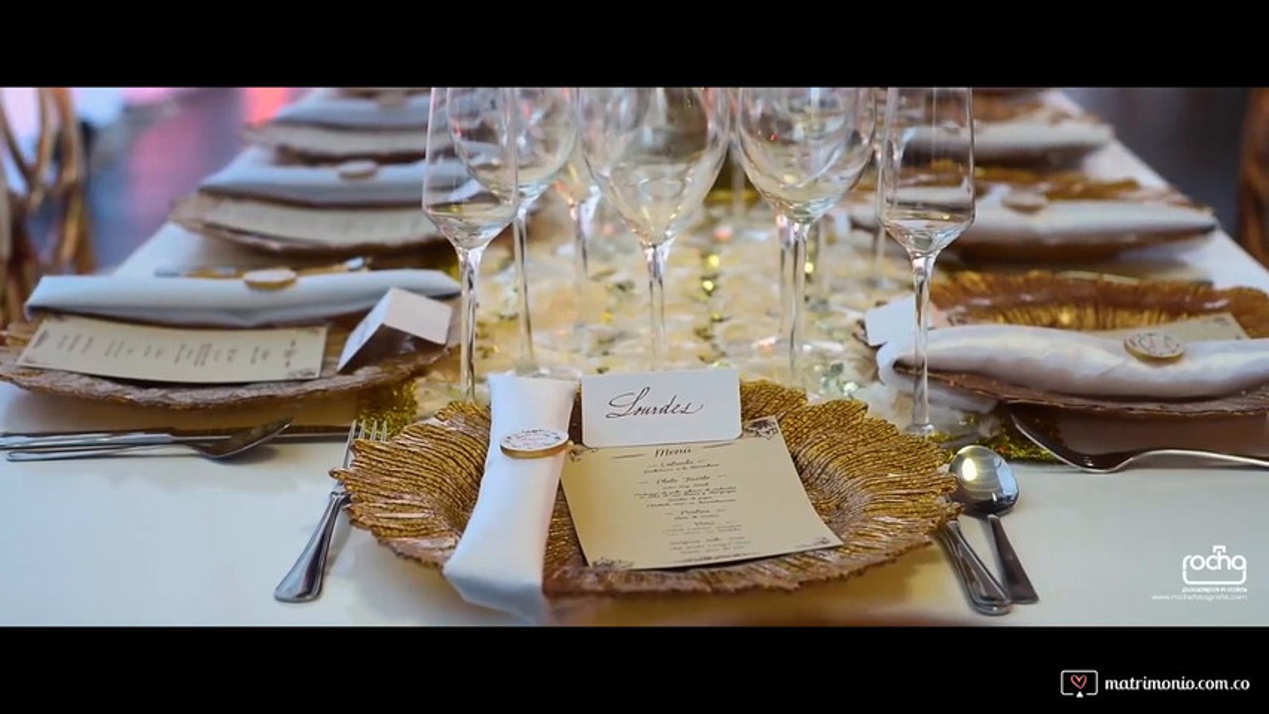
Okay, and how long is the beaded gold charger plate at column 818, row 441 in m? 0.32m.
Okay, and how long is the wine glass at column 927, row 197 in m? 0.20m.
Okay, and how long is the folded napkin at column 229, row 296 in m? 0.28m.
Okay, and how long is the printed menu card at column 176, row 351 in m? 0.19m.
how far the printed menu card at column 176, row 351 from the beaded gold charger plate at column 818, row 441
In m, please. 0.42m.
The wine glass at column 927, row 197 width in m? 0.05m.
Depth check: which is nearer the camera, the folded napkin at column 229, row 296 or the beaded gold charger plate at column 818, row 441? The beaded gold charger plate.
